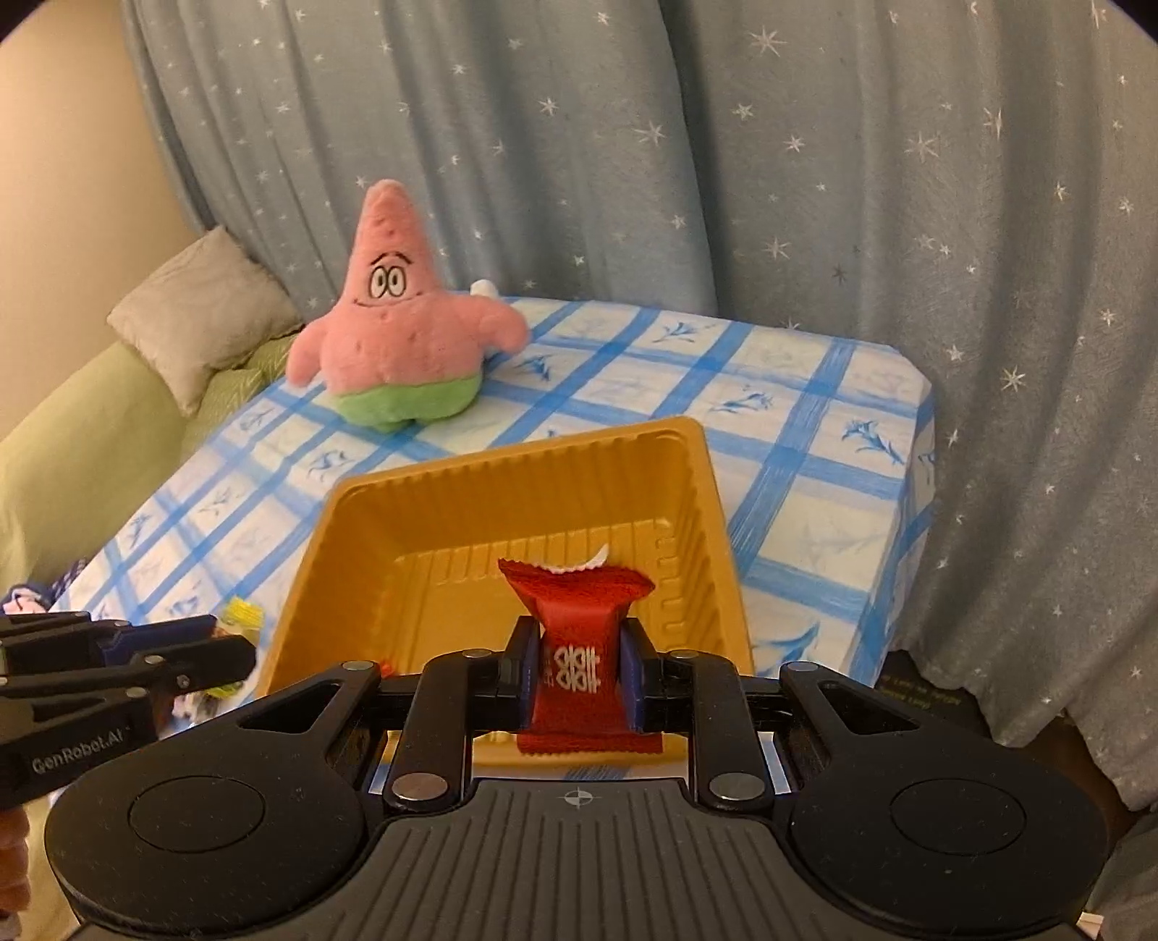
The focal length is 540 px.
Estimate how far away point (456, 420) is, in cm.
53.4
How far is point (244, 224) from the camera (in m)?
1.122
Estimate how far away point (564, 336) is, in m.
0.624
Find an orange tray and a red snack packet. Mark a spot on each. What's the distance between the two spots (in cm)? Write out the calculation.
Orange tray: at (399, 580), depth ≈ 39.1 cm
Red snack packet: at (580, 609), depth ≈ 13.6 cm
Offset in the image plane ≈ 13.9 cm
Depth offset = 39.1 - 13.6 = 25.5 cm
Straight-line distance = sqrt(offset in the image plane^2 + depth offset^2) = sqrt(13.9^2 + 25.5^2) = 29.0 cm
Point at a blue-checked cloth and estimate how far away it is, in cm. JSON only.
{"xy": [818, 426], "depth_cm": 42.0}
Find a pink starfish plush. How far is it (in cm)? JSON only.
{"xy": [399, 347], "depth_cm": 45.3}
